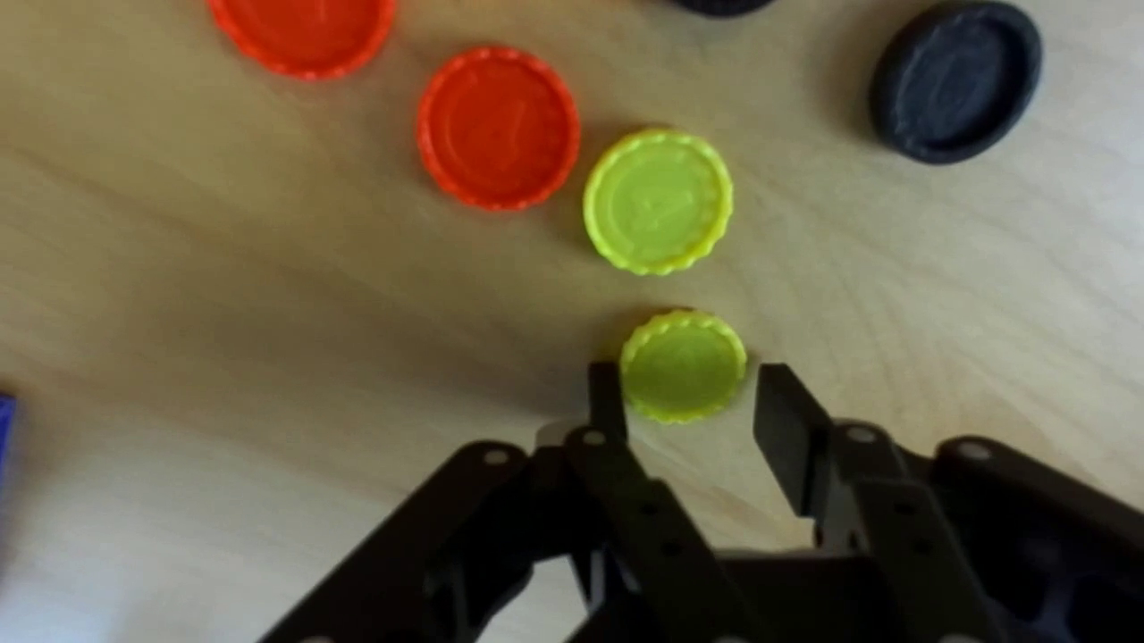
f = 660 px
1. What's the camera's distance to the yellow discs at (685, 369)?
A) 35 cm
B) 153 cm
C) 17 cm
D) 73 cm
C) 17 cm
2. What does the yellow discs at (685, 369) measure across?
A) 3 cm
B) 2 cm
A) 3 cm
